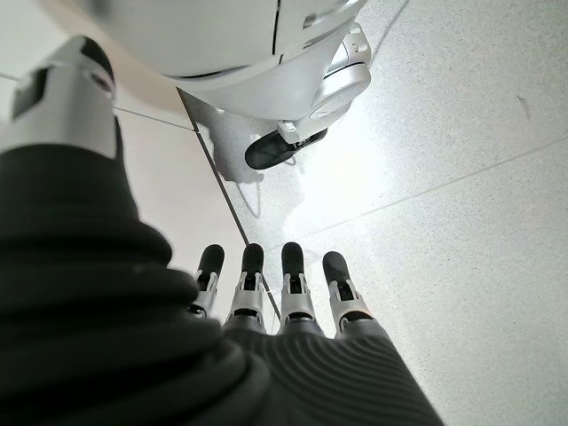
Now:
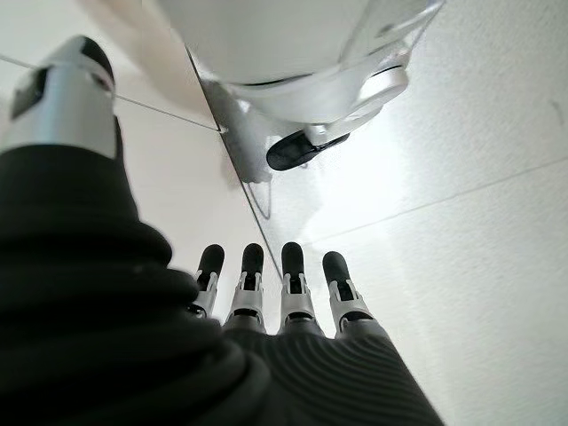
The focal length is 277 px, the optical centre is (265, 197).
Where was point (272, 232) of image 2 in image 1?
[251, 232]
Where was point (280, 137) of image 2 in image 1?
[258, 136]
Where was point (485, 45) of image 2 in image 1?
[454, 43]
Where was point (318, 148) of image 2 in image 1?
[295, 146]
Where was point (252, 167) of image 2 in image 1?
[231, 166]
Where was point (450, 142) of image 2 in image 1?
[423, 138]
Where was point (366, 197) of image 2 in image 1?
[344, 194]
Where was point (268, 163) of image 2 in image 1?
[246, 162]
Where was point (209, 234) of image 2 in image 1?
[180, 236]
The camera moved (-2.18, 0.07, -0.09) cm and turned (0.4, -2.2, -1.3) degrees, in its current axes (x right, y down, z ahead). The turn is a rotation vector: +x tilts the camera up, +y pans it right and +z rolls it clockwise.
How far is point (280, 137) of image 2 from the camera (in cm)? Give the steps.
Match in image 1: (258, 136)
Lens distortion: small
Corrected for the turn = (258, 136) rotated by (-0.4, 2.2, 1.3) degrees = (270, 138)
Disparity in x = 270 - 280 = -10 px
Pixels from centre = 270 - 265 = 5 px
Depth = (focal length * move right - pixels from centre * move ahead) / disparity = (277 * (-2.18) - 5 * (-0.09)) / (-10) = (-603.86 - (-0.45)) / (-10) = -603.41 / (-10) = 60.3 cm
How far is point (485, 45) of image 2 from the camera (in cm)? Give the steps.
Match in image 1: (454, 43)
Lens distortion: too large to triangulate
Depth: about 51.5 cm
